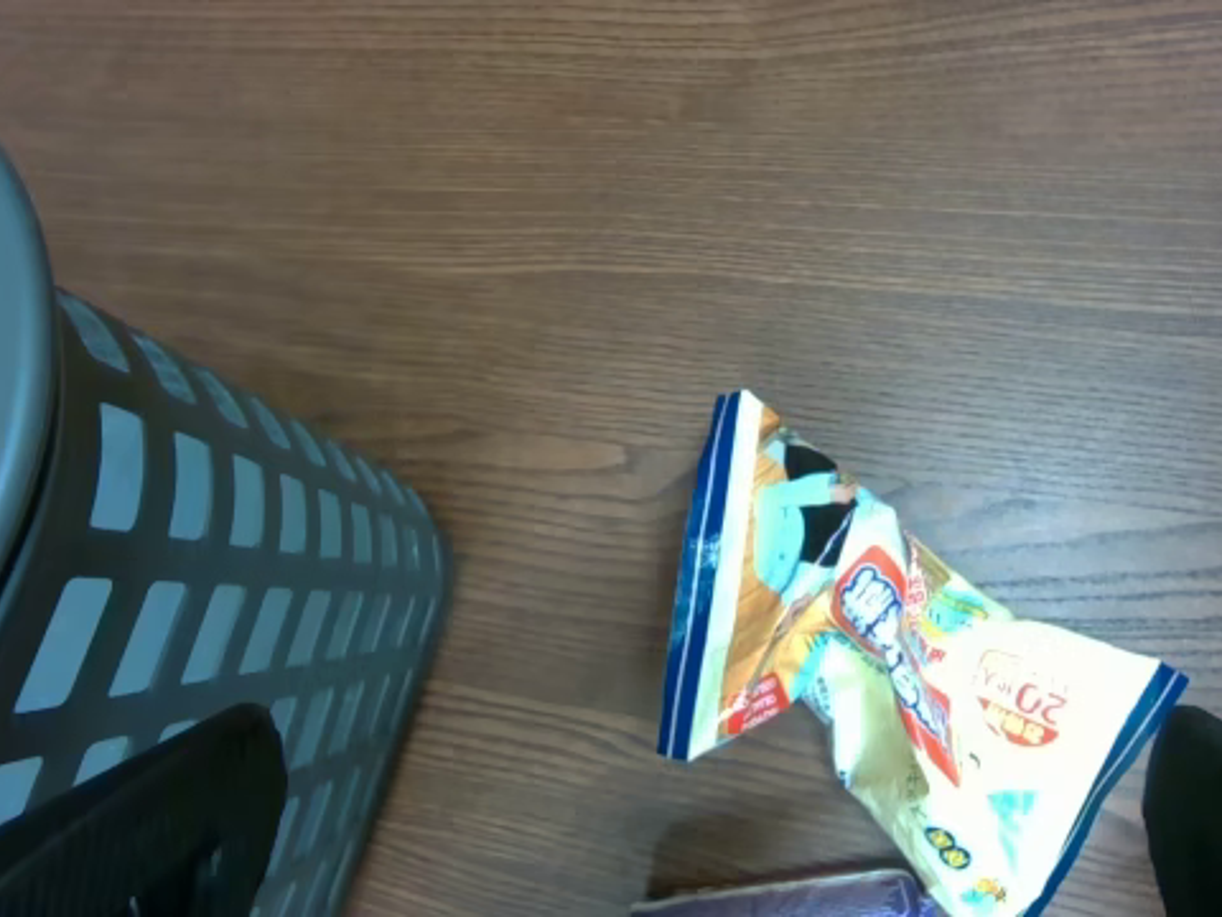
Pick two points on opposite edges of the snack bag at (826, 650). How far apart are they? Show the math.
Real span ~ 18.2 cm
Edges: (682, 558), (1092, 820)
Apparent span = sqrt((1092 - 682)**2 + (820 - 558)**2) = 487 px
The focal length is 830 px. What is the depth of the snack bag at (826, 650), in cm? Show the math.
Distance = focal length * real span / apparent span = 830 * 18.2 / 487 = 31.0 cm
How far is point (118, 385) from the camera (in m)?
0.17
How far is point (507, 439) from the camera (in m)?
0.41
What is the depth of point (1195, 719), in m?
0.09
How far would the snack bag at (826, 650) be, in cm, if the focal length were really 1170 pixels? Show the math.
Distance = focal length * real span / apparent span = 1170 * 18.2 / 487 = 43.7 cm
